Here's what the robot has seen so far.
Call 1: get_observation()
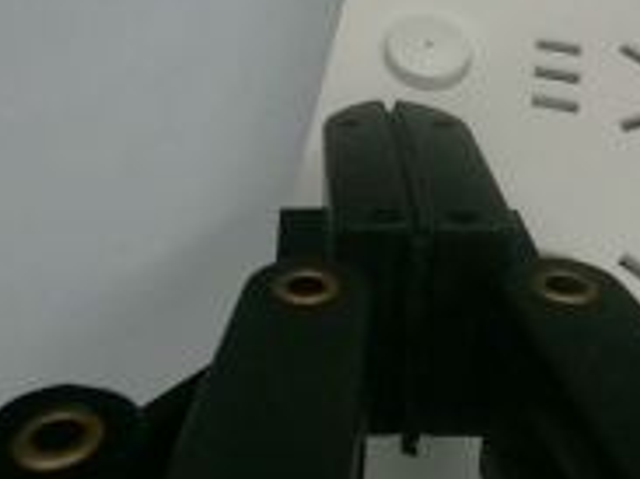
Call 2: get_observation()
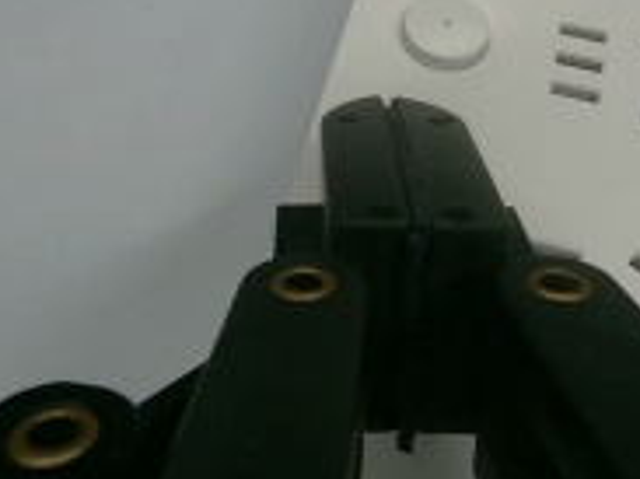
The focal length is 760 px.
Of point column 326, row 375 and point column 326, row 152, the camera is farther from point column 326, row 152.
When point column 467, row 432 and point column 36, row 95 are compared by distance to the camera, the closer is point column 467, row 432.
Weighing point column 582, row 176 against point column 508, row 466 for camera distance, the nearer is point column 508, row 466.
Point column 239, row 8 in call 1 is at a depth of 0.178 m.
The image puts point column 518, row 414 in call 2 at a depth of 0.072 m.
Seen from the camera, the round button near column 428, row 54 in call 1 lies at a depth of 0.127 m.
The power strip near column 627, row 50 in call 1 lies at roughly 0.130 m from the camera.
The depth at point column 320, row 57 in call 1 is 0.171 m.
